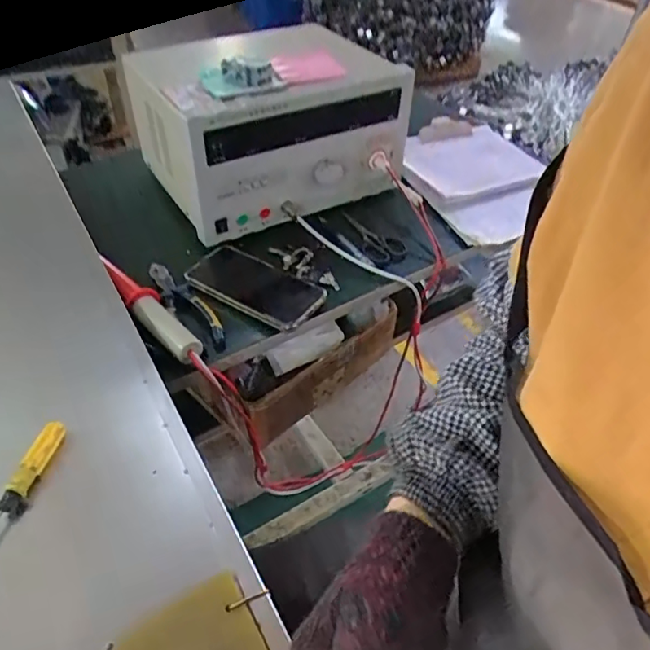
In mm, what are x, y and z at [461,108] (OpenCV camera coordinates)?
(560, -888, 2311)

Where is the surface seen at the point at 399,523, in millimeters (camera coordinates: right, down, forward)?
(43, 115, 326)

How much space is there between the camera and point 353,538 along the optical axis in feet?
3.782

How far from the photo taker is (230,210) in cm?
72.1

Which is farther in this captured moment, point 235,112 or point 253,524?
point 253,524

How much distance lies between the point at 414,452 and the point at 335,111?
1.672 feet

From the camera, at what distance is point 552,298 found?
274 millimetres

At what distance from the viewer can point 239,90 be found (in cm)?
67.7

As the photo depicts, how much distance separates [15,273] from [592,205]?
1110 millimetres

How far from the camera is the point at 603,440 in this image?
0.226m

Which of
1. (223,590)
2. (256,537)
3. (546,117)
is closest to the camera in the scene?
(223,590)

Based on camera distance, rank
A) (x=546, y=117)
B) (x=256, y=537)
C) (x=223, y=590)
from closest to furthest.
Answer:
(x=223, y=590), (x=256, y=537), (x=546, y=117)

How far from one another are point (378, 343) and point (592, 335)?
57.4 centimetres

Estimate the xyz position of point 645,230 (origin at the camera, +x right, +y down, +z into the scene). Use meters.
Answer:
(0.129, -0.038, 0.227)

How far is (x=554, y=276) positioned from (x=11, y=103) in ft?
3.098

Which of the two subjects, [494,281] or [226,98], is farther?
[226,98]

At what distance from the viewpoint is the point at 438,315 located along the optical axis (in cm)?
92.6

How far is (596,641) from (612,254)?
0.151 meters

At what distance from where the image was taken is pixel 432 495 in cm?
34.5

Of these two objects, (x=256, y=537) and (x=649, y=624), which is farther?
(x=256, y=537)

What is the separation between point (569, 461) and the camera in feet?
0.763

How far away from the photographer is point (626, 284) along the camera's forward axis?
0.232 metres

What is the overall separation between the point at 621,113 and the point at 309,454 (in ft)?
3.774
